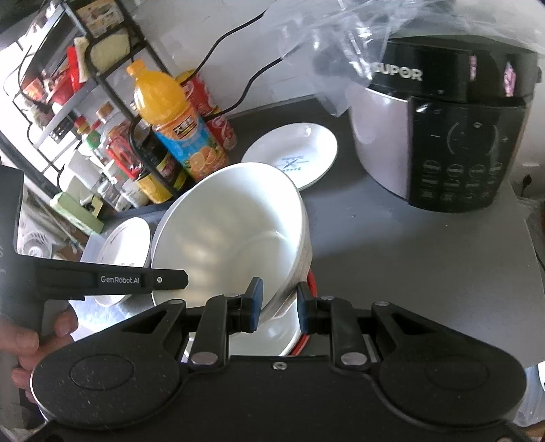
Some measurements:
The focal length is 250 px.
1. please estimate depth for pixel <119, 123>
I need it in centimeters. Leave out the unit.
38.8
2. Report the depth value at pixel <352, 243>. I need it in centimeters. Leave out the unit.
34.7
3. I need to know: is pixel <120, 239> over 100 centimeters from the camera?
no
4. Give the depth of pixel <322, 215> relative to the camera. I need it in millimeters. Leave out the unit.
388
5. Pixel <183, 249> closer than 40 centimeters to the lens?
yes
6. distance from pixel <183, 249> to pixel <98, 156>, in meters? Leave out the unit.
0.489
